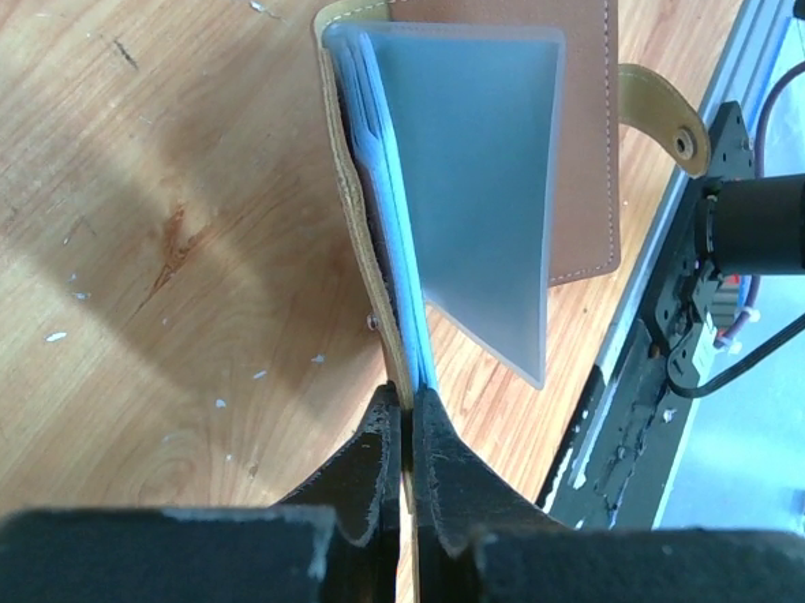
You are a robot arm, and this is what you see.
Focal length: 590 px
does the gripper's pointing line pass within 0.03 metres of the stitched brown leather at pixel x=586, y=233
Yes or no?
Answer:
No
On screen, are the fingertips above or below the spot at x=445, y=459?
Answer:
Above
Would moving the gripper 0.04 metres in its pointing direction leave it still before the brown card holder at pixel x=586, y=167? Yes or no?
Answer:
Yes
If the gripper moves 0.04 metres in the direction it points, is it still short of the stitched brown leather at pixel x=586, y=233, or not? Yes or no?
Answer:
Yes
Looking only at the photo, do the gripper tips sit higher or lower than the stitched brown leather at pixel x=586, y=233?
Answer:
Lower
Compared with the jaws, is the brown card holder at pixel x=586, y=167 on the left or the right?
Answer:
Right
